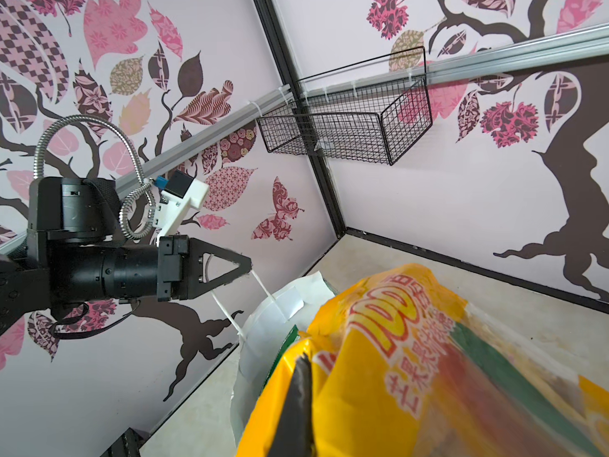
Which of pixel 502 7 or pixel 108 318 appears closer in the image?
pixel 502 7

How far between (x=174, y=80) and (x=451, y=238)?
711 millimetres

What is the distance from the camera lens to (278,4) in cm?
63.3

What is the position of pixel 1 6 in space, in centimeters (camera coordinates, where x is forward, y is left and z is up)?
(41.1, 45.1, 31.2)

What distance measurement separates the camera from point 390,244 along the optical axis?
0.811 m

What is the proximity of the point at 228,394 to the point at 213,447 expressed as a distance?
89 millimetres

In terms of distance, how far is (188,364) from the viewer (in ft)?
2.378

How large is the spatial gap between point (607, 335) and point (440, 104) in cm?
45.5

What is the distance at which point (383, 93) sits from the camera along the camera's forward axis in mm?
565

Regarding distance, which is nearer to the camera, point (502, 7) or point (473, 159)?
point (502, 7)

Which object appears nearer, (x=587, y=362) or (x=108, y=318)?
(x=587, y=362)

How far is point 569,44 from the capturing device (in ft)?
1.113

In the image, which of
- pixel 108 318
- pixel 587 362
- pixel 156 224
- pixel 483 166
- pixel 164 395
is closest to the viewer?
pixel 156 224

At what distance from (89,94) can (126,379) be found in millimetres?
550

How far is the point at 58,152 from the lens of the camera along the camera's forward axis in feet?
1.598

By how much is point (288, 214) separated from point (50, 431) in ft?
2.139

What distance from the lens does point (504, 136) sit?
0.481 meters

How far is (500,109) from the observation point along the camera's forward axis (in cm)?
46.1

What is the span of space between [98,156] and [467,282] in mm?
786

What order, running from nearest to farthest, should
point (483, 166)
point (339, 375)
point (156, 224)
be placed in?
1. point (339, 375)
2. point (156, 224)
3. point (483, 166)

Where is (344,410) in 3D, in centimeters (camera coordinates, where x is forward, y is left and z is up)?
(6.8, -0.9, -4.0)

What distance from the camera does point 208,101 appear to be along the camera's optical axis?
622 millimetres

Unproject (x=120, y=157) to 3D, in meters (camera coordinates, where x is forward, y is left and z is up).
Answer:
(0.543, 0.354, 0.130)
